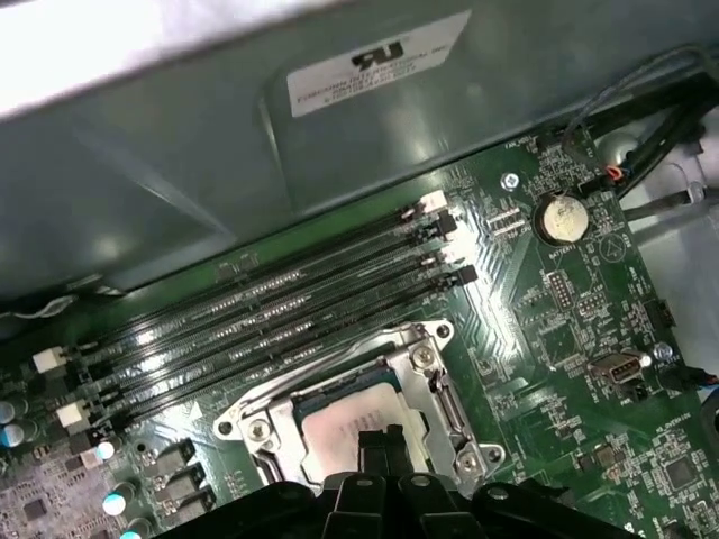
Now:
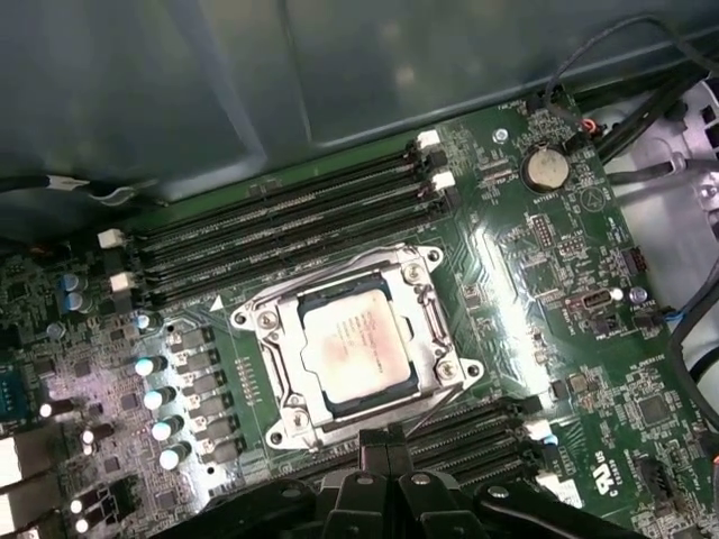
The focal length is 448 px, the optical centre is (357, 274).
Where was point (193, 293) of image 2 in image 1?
[164, 404]
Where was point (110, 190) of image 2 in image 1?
[42, 304]
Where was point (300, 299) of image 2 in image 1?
[294, 400]
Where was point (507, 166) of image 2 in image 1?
[518, 217]
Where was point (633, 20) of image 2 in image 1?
[671, 55]
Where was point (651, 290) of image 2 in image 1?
[676, 346]
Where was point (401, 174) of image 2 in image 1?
[401, 239]
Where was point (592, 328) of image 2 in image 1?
[616, 393]
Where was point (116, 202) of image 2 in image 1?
[51, 313]
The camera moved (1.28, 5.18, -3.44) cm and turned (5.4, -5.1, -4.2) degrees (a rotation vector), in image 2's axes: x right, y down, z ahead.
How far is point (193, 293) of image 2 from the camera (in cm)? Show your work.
Match in image 1: (164, 404)
Lens distortion: small
Corrected for the turn = (164, 404) rotated by (-5.4, 5.1, 4.2) degrees = (194, 433)
Disparity in y = 433 − 293 = 140 px
Pixels from centre = 433 − 274 = 159 px
Depth = (focal length × move down − pixels from centre × move ahead) / disparity = (448 × 5.18 − 159 × (-3.44)) / 140 = (2320.64 − (-546.96)) / 140 = 2867.6 / 140 = 20.5 cm
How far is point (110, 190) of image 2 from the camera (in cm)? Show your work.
Match in image 1: (42, 304)
Lens distortion: small
Corrected for the turn = (42, 304) rotated by (-5.4, 5.1, 4.2) degrees = (93, 323)
Disparity in y = 323 − 190 = 133 px
Pixels from centre = 323 − 274 = 49 px
Depth = (focal length × move down − pixels from centre × move ahead) / disparity = (448 × 5.18 − 49 × (-3.44)) / 133 = (2320.64 − (-168.56)) / 133 = 2489.2 / 133 = 18.7 cm
